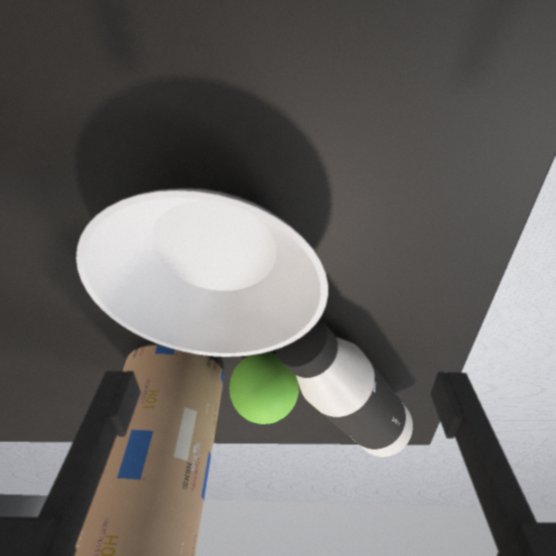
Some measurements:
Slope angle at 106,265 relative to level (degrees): 53
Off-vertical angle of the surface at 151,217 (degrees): 44
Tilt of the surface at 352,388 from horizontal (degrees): 46
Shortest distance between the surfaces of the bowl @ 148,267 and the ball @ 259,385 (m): 0.03
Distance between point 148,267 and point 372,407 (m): 0.14
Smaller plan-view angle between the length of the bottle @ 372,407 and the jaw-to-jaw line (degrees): 60
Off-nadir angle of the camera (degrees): 48
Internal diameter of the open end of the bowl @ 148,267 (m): 0.10
